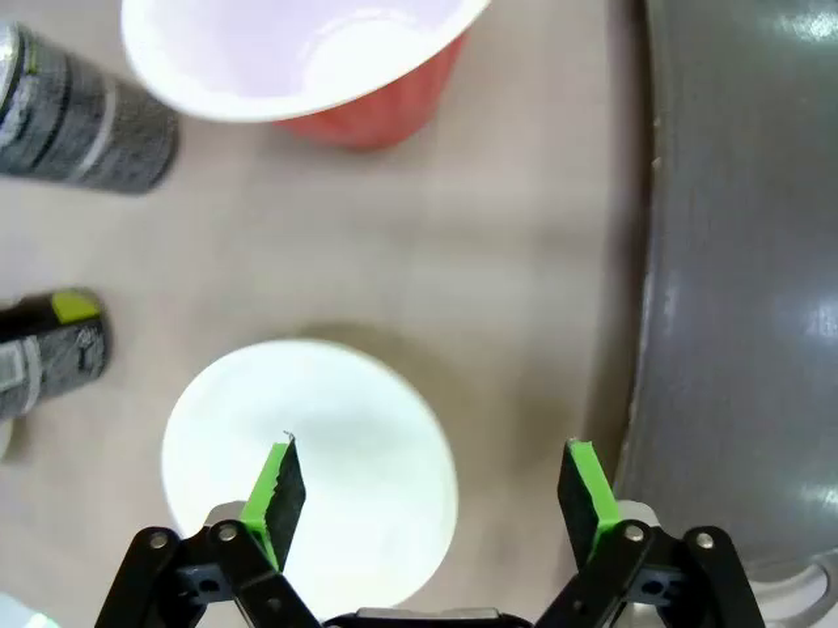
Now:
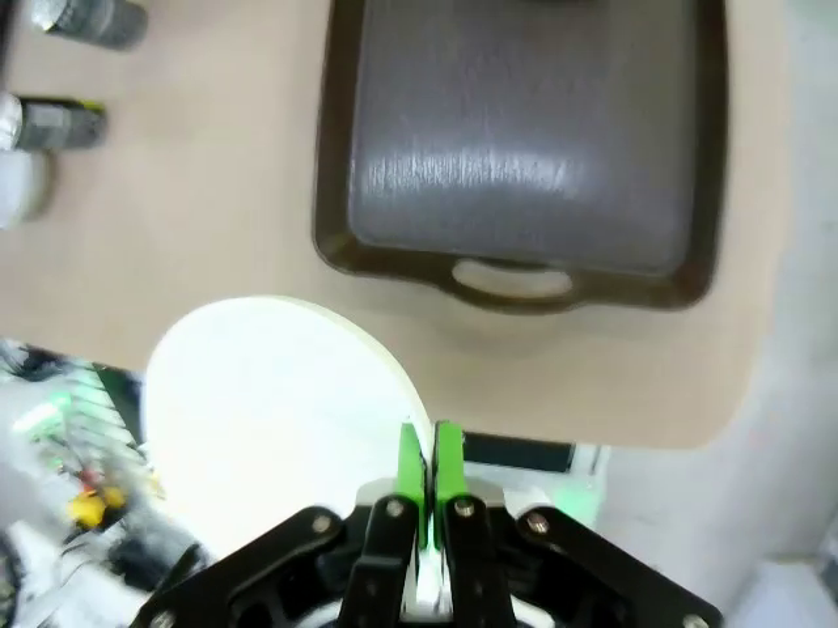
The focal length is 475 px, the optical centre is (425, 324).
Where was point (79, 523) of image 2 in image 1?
out of view
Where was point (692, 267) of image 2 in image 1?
out of view
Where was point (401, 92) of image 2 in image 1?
[713, 375]
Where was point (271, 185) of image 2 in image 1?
[483, 514]
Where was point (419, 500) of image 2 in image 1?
on the gripper
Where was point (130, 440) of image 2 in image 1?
out of view
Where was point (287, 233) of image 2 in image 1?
[505, 578]
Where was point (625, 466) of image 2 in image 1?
hidden
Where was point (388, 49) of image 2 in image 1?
[700, 299]
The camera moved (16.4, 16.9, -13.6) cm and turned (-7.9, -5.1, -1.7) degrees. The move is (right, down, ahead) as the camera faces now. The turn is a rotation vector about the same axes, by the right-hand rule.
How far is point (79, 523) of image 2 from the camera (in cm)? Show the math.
In image 1: out of view, so can't triangulate
Depth by eye ≈ 62.0 cm
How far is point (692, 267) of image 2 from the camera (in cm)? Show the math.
In image 1: out of view, so can't triangulate
Depth by eye ≈ 30.4 cm
